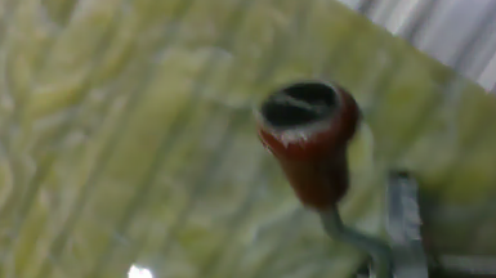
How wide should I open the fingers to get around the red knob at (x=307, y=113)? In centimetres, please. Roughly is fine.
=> 4 centimetres wide.
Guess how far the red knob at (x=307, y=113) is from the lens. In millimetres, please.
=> Close to 240 millimetres.
